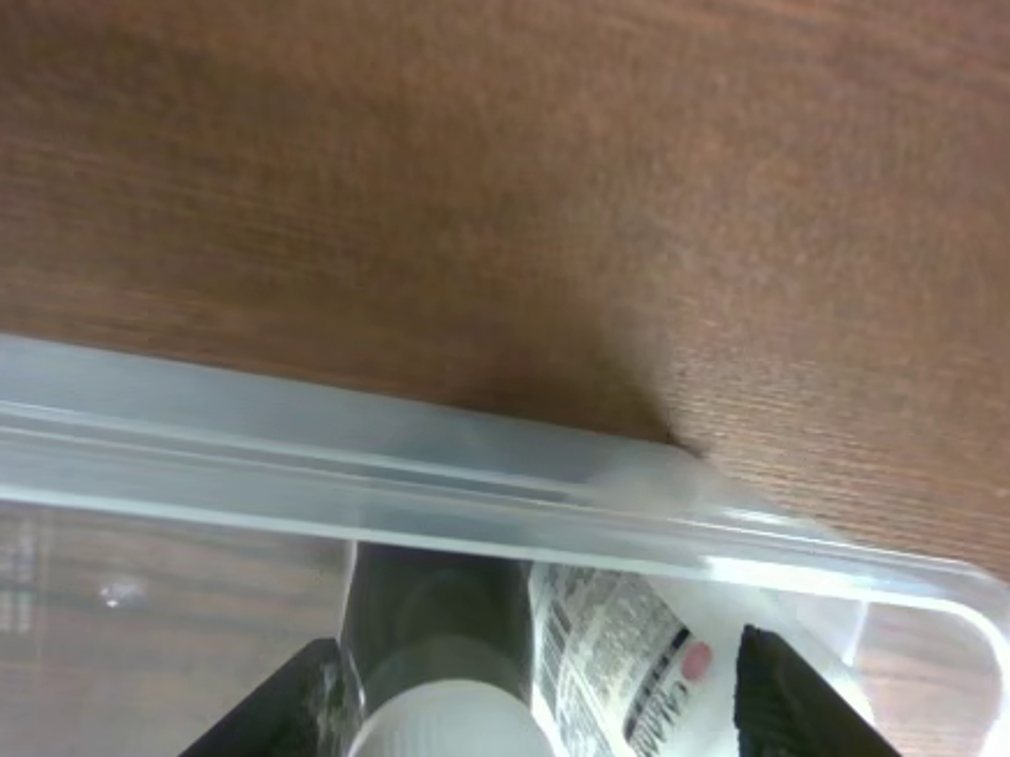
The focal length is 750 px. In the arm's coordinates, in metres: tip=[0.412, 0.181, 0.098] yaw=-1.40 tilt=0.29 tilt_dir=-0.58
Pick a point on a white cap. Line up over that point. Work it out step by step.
White cap: pixel (452, 744)
Spot straight below the gripper: (504, 663)
Offset right in the image: about -0.008 m
Offset up in the image: about -0.005 m
Image right, in the arm's axes = (cos(yaw), sin(yaw)) = (cos(-1.40), sin(-1.40)) = (0.170, -0.985)
Image up, in the arm's axes = (-sin(yaw), cos(yaw)) = (0.985, 0.170)
Move = offset right * image right + offset up * image up = -0.008 * (0.170, -0.985) + (-0.005) * (0.985, 0.170) = (-0.006, 0.007) m
Target = tip + move = (0.412, 0.181) + (-0.006, 0.007) = (0.406, 0.188) m
Length of the move = sqrt((-0.006)^2 + 0.007^2) = 0.009 m
Lined up before moving (within 0.02 m)? 0.009 < 0.02, so yes
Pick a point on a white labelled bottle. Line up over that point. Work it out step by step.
White labelled bottle: pixel (640, 672)
Spot straight below the gripper: (504, 663)
Offset right in the image: about 0.030 m
Offset up in the image: about -0.021 m
Image right, in the arm's axes = (cos(yaw), sin(yaw)) = (cos(-1.40), sin(-1.40)) = (0.170, -0.985)
Image up, in the arm's axes = (-sin(yaw), cos(yaw)) = (0.985, 0.170)
Move = offset right * image right + offset up * image up = 0.030 * (0.170, -0.985) + (-0.021) * (0.985, 0.170) = (-0.016, -0.033) m
Target = tip + move = (0.412, 0.181) + (-0.016, -0.033) = (0.396, 0.148) m
Length of the move = sqrt((-0.016)^2 + (-0.033)^2) = 0.037 m
Lined up before moving (within 0.02 m)? 0.037 >= 0.02, so no
